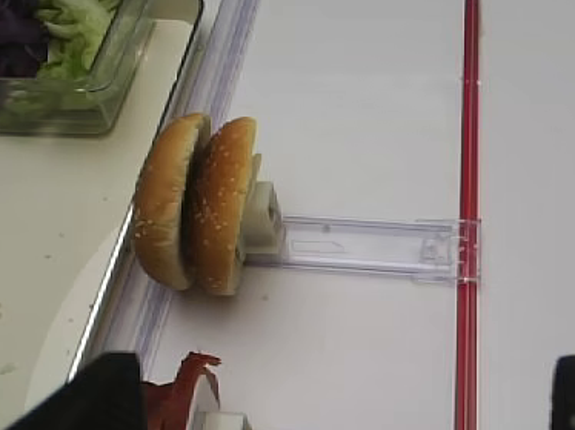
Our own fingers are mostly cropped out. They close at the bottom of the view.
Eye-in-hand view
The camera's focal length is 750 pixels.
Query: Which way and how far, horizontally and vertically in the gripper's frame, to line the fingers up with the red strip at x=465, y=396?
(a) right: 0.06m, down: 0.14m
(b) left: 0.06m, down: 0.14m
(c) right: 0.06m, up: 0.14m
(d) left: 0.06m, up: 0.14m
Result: (a) right: 0.06m, down: 0.14m
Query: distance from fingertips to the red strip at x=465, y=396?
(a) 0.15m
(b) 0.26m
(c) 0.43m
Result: (b) 0.26m
